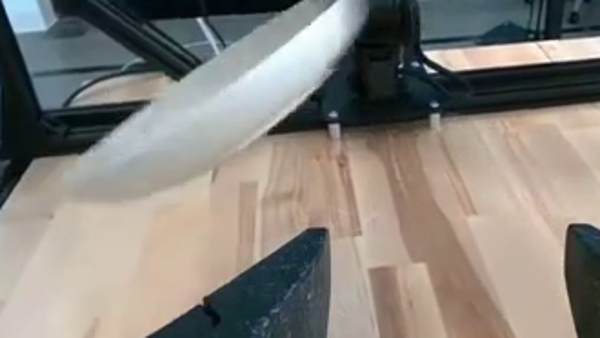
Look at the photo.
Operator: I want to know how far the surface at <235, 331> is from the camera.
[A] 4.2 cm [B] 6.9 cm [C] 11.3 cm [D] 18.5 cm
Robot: [B] 6.9 cm
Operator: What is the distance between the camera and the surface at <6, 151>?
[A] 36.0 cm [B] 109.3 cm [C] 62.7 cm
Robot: [C] 62.7 cm
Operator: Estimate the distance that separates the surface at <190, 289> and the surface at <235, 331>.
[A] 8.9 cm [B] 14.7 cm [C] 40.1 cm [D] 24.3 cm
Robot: [C] 40.1 cm
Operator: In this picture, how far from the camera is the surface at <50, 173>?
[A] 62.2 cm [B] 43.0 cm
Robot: [A] 62.2 cm
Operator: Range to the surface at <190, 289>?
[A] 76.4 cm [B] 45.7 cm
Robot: [B] 45.7 cm
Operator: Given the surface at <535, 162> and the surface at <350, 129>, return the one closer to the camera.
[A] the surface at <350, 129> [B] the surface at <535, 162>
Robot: [B] the surface at <535, 162>
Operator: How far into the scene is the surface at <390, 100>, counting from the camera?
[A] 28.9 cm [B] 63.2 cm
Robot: [B] 63.2 cm
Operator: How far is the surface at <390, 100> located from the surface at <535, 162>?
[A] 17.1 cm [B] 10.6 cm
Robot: [A] 17.1 cm
